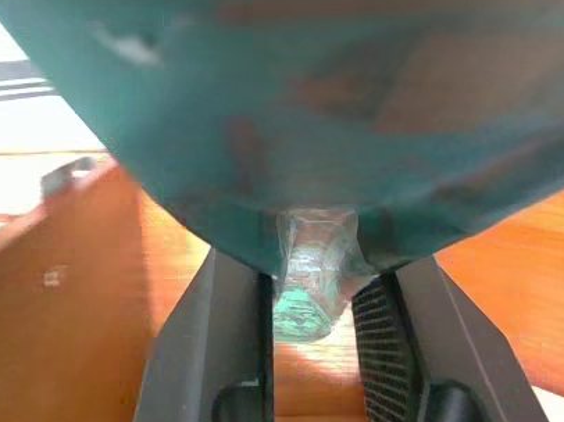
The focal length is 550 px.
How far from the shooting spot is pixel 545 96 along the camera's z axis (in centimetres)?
5.1

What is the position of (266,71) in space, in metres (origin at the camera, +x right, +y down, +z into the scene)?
(-0.002, -0.013, 0.051)

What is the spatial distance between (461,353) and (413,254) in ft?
0.042

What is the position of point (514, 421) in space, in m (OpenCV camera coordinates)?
(0.025, 0.022, 0.060)

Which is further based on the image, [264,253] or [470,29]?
[264,253]

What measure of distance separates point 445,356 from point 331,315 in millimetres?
21

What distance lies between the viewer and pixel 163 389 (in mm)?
63

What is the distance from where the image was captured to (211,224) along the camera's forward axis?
0.214ft

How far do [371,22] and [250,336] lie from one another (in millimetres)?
39

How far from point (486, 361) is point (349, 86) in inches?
1.45

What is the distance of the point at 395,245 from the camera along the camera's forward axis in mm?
66

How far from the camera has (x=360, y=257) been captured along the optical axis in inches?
2.74

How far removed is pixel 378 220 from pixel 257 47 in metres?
0.026

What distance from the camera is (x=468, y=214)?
0.063m

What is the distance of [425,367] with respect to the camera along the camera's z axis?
6.5 cm

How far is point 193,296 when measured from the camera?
0.240ft

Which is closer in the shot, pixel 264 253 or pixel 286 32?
pixel 286 32

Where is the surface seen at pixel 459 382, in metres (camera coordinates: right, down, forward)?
(0.020, 0.019, 0.063)

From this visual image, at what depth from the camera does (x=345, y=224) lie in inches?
2.62
